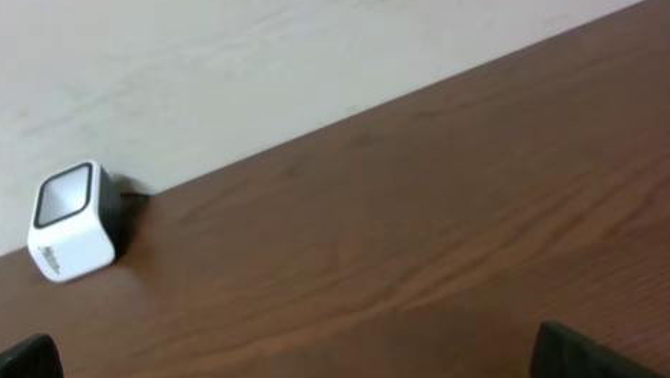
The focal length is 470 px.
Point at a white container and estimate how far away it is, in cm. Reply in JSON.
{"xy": [78, 217], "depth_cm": 49.6}
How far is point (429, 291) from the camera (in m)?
0.319
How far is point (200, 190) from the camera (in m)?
0.589
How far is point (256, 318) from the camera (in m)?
0.361
